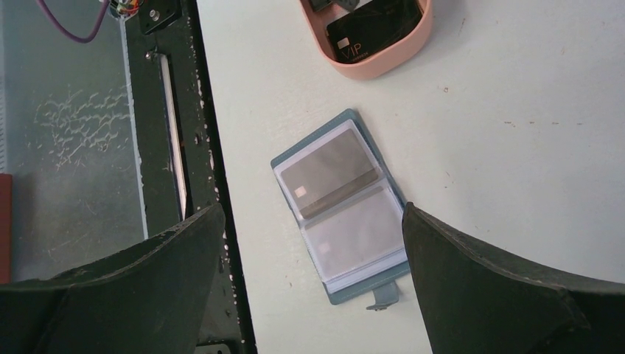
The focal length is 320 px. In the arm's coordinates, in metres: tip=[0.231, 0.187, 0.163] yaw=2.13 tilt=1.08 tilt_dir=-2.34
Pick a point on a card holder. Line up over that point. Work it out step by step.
Card holder: at (343, 198)
Going straight down, the gripper lands at: (378, 216)
Offset right in the image ≈ -0.031 m
Offset up in the image ≈ 0.016 m
Image right, in the arm's axes = (cos(yaw), sin(yaw)) = (cos(2.13), sin(2.13)) = (-0.531, 0.848)
Image up, in the arm's axes = (-sin(yaw), cos(yaw)) = (-0.848, -0.531)
Move = offset right × image right + offset up × image up = -0.031 × (-0.531, 0.848) + 0.016 × (-0.848, -0.531) = (0.003, -0.035) m
Goal = tip + move = (0.231, 0.187) + (0.003, -0.035) = (0.234, 0.152) m
Distance to move = √(0.003² + (-0.035)²) = 0.035 m
Already lined up (within 0.02 m)? 0.035 ≥ 0.02, so no
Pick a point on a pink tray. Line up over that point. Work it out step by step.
Pink tray: at (368, 69)
Going straight down, the gripper lands at: (378, 216)
Offset right in the image ≈ -0.003 m
Offset up in the image ≈ 0.131 m
Image right, in the arm's axes = (cos(yaw), sin(yaw)) = (cos(2.13), sin(2.13)) = (-0.531, 0.848)
Image up, in the arm's axes = (-sin(yaw), cos(yaw)) = (-0.848, -0.531)
Move = offset right × image right + offset up × image up = -0.003 × (-0.531, 0.848) + 0.131 × (-0.848, -0.531) = (-0.109, -0.072) m
Goal = tip + move = (0.231, 0.187) + (-0.109, -0.072) = (0.122, 0.115) m
Distance to move = √((-0.109)² + (-0.072)²) = 0.131 m
Already lined up (within 0.02 m)? 0.131 ≥ 0.02, so no
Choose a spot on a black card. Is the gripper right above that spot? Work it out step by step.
Black card: at (370, 29)
Going straight down, the gripper lands at: (378, 216)
Offset right in the image ≈ -0.001 m
Offset up in the image ≈ 0.177 m
Image right, in the arm's axes = (cos(yaw), sin(yaw)) = (cos(2.13), sin(2.13)) = (-0.531, 0.848)
Image up, in the arm's axes = (-sin(yaw), cos(yaw)) = (-0.848, -0.531)
Move = offset right × image right + offset up × image up = -0.001 × (-0.531, 0.848) + 0.177 × (-0.848, -0.531) = (-0.150, -0.095) m
Goal = tip + move = (0.231, 0.187) + (-0.150, -0.095) = (0.081, 0.092) m
Distance to move = √((-0.150)² + (-0.095)²) = 0.178 m
Lined up (within 0.02 m)? 0.178 ≥ 0.02, so no
